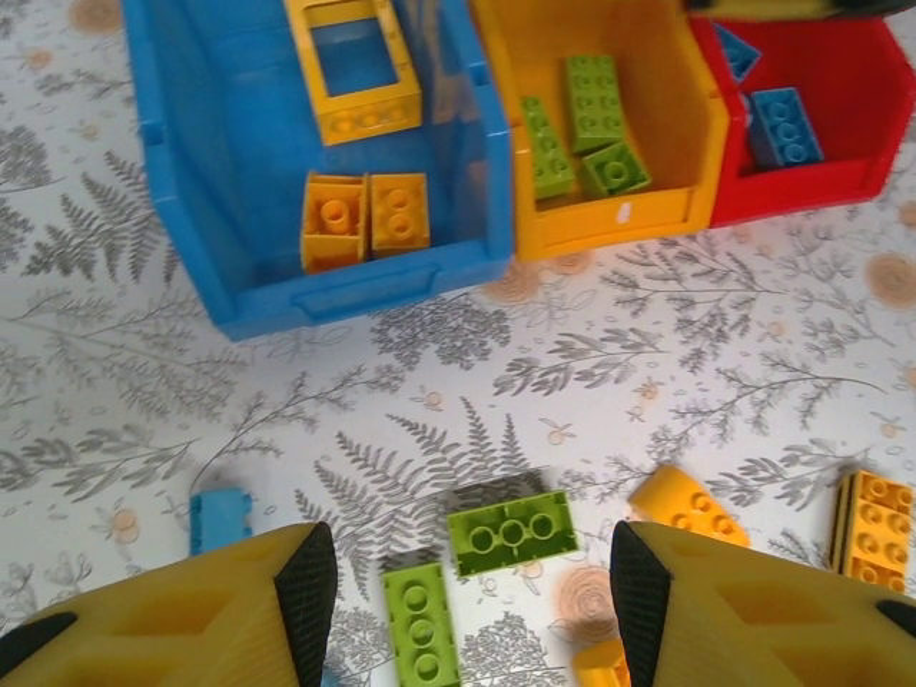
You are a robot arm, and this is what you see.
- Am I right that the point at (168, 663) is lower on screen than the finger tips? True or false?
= true
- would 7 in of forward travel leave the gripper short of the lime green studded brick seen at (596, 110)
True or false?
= true
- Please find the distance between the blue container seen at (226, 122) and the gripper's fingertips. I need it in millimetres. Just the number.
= 350
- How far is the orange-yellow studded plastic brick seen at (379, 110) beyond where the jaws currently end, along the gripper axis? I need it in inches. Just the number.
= 11.7
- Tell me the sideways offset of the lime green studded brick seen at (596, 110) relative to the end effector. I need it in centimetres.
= right by 8.3
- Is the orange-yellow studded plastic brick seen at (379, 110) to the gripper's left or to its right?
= left
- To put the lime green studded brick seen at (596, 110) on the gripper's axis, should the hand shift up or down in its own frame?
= up
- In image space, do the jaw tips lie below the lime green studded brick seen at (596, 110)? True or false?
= true
